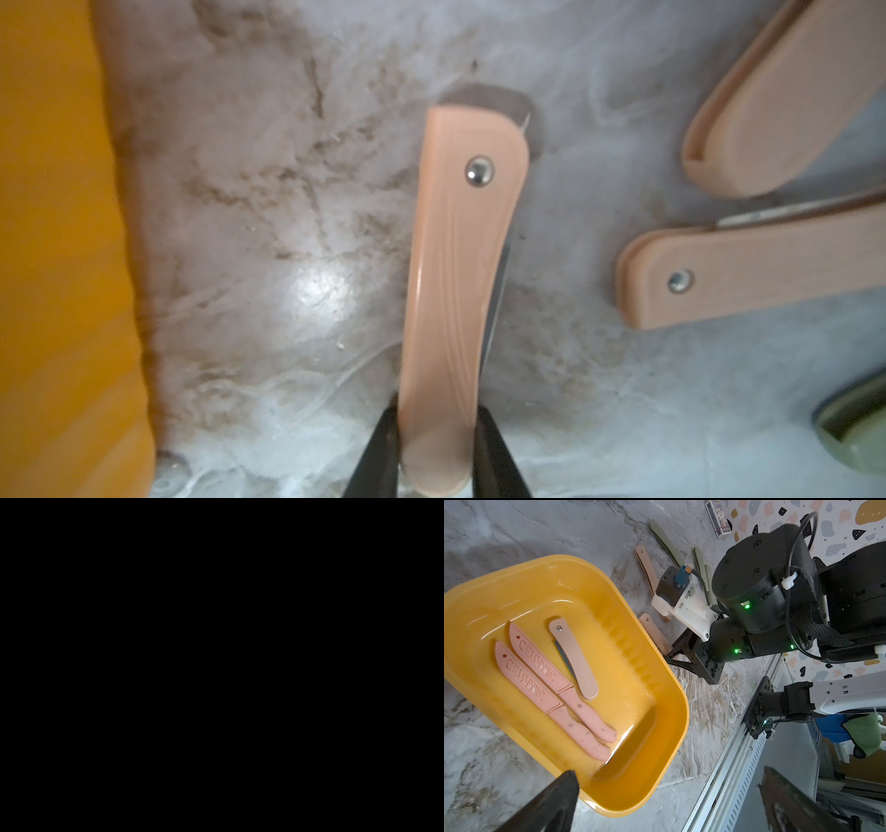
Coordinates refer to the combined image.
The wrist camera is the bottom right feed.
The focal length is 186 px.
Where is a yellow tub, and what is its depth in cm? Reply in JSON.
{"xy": [642, 776], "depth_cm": 22.7}
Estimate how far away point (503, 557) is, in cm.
20.7
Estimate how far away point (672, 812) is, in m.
0.303
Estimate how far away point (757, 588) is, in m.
0.148
